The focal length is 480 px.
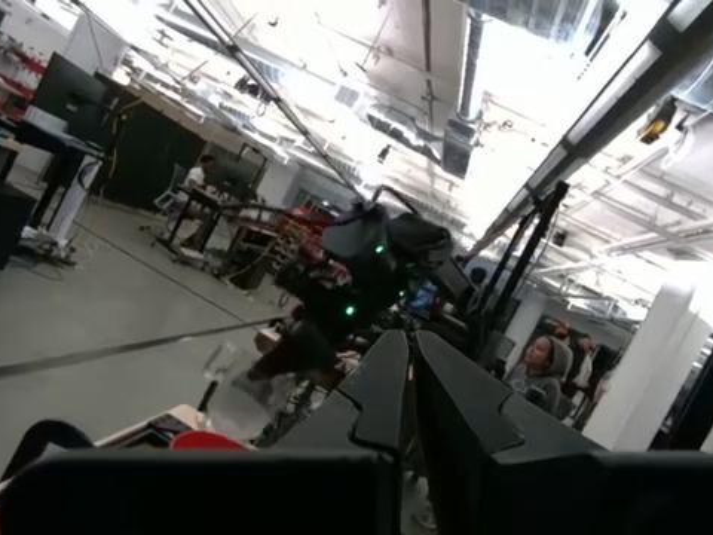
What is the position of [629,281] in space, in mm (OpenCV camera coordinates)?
(3057, 158, 5267)

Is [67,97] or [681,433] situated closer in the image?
[681,433]

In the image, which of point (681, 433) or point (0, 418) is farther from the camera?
point (0, 418)

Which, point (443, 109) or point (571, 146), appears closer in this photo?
point (571, 146)

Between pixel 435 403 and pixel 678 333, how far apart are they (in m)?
5.305

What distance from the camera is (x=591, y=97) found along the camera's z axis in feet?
8.048

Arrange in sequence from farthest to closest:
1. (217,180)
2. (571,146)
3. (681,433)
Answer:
(217,180) → (571,146) → (681,433)

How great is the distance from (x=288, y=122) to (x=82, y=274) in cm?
306.9

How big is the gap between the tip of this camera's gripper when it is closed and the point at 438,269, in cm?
40.4

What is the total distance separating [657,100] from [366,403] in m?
2.401

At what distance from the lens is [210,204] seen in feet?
20.987

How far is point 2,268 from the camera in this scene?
11.325 feet

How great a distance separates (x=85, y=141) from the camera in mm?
4105

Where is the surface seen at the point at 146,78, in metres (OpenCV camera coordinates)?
(-2.536, -2.289, 5.889)

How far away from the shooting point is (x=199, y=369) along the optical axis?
3608 millimetres

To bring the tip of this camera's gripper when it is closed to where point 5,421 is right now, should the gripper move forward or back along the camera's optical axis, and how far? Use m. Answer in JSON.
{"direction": "forward", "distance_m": 1.947}

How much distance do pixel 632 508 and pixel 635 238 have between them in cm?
584.3

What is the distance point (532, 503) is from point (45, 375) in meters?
3.022

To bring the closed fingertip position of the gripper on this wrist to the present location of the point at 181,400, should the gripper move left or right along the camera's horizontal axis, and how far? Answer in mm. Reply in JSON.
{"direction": "left", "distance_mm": 1097}

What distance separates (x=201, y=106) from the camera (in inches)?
242.07

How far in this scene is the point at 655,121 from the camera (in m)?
3.265

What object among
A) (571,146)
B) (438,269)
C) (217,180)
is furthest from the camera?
(217,180)

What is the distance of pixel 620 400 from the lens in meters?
4.475

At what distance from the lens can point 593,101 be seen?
238.2cm

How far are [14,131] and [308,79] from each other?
10.949 ft

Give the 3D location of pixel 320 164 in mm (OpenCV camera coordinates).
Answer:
(-458, -1312, 6160)

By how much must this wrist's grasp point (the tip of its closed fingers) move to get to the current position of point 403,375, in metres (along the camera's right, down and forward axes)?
(-0.006, -0.002, -0.029)
